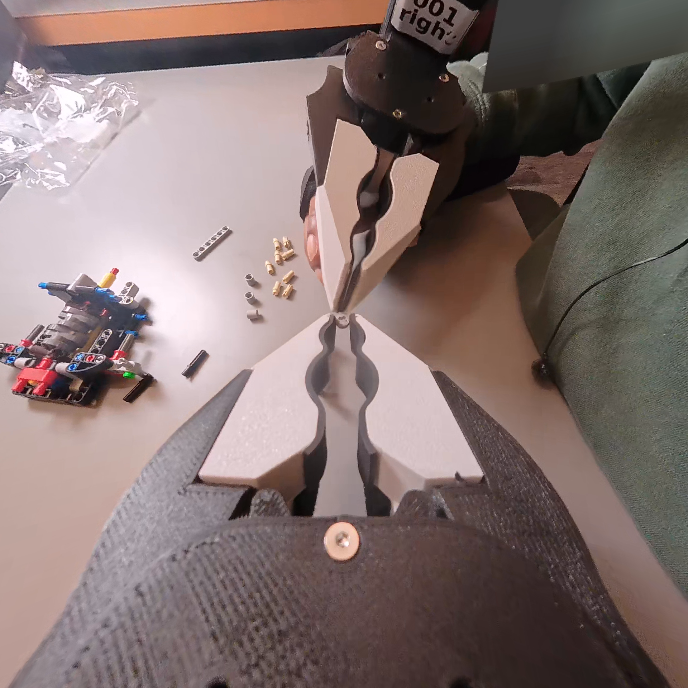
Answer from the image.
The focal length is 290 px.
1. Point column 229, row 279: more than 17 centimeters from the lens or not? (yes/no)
yes
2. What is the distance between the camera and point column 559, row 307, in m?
The camera is 0.195 meters from point column 559, row 307.
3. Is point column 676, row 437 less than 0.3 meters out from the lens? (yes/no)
yes
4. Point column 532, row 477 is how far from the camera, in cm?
Its depth is about 6.5 centimeters.
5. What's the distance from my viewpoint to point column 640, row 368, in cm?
It's 15.3 centimeters away.
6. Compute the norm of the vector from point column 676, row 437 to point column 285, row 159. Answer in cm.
That's roughly 40.8 centimeters.
